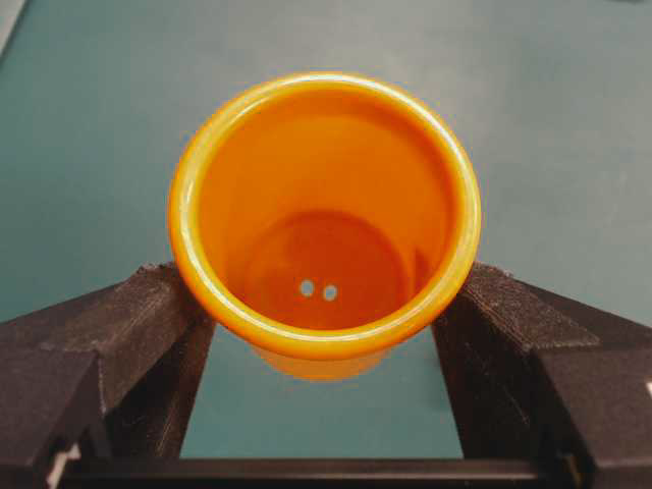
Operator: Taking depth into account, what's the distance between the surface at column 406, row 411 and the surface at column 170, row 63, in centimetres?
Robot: 25.4 cm
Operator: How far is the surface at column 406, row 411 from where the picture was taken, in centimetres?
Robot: 32.2 cm
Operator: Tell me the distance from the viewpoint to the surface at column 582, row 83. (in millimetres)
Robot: 398 mm
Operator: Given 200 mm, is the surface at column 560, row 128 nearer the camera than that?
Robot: no
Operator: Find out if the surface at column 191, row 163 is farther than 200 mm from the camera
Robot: no
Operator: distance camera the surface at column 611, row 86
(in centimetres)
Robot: 39.7 cm
